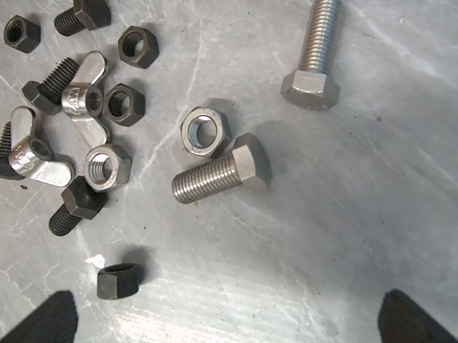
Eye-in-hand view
**Question:** Would nudging the camera leftward bring the black hex nut at pixel 21,31 closer to the middle of the view?
**Answer:** yes

**Question:** If we keep only the pixel columns to the right of the silver nut at pixel 204,116's center, is the black hex nut at pixel 21,31's center kept?
**Answer:** no

